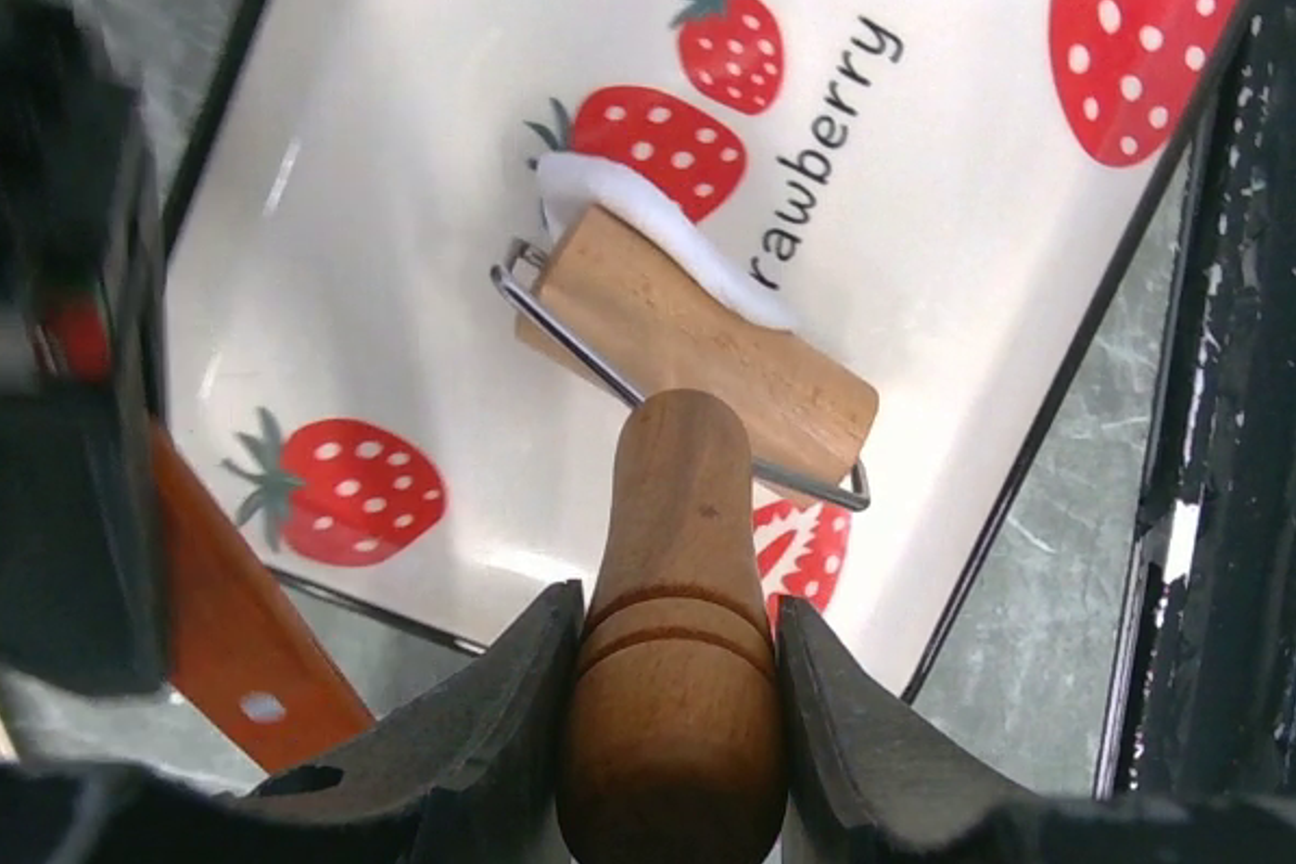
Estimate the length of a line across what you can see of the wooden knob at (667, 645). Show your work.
Physical span ~ 2.4 cm
Edge pixels: (582, 645), (771, 645)
Span in pixels = 771 - 582 = 189 px
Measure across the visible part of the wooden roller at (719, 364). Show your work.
Physical span ~ 9.4 cm
Edge pixels: (551, 253), (858, 455)
Span in pixels = sqrt((858 - 551)**2 + (455 - 253)**2) = 367 px
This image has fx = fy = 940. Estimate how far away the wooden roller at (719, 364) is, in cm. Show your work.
Distance = focal length * physical span / span in pixels = 940 * 9.4 / 367 = 24.1 cm
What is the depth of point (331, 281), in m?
0.278
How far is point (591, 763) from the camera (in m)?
0.081
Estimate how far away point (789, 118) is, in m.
0.290
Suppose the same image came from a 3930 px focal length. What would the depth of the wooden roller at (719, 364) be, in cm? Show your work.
Distance = focal length * physical span / span in pixels = 3930 * 9.4 / 367 = 100.7 cm
